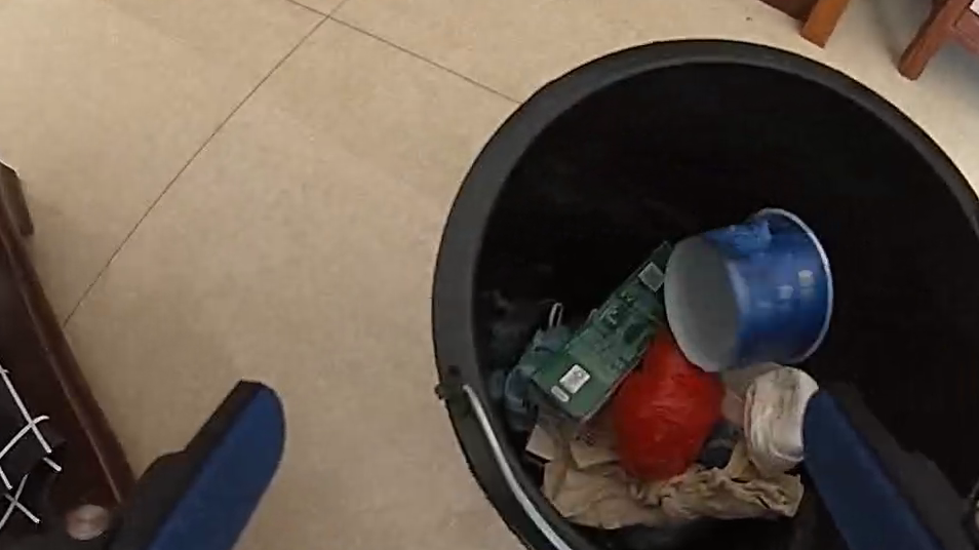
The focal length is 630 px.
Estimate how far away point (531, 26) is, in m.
0.59
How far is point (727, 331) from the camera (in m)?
0.29
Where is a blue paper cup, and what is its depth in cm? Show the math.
Position in the image: (750, 290)
Endpoints: (741, 224), (755, 363)
Size in pixels = sqrt((755 - 741)**2 + (363 - 224)**2) = 140 px
True size ~ 6.9 cm
Distance from the camera = focal length * true size / size in pixels = 630 * 6.9 / 140 = 31.1 cm
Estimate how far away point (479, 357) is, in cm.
19.4
